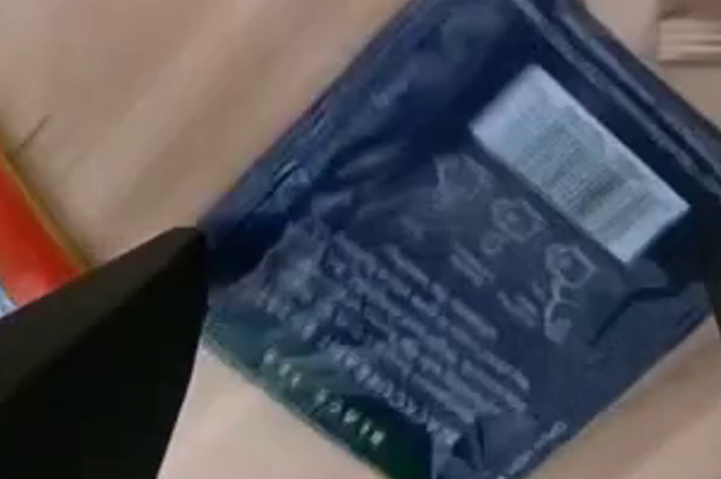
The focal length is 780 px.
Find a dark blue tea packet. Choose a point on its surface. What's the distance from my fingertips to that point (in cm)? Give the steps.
Where the fingertips would meet: at (466, 267), depth: about 11.0 cm
Dark blue tea packet: at (461, 231), depth: about 10.5 cm
Forward = object depth - fingertip depth = 10.5 - 11.0 = -0.5 cm
Right of the fingertips: about -0.1 cm
Down from the fingertips: about -0.6 cm
Straight-line distance = sqrt(forward^2 + right^2 + down^2) = sqrt((-0.5)^2 + (-0.1)^2 + (-0.6)^2) = 0.8 cm
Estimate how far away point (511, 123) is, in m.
0.100
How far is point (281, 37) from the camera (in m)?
0.107
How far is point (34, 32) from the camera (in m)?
0.108
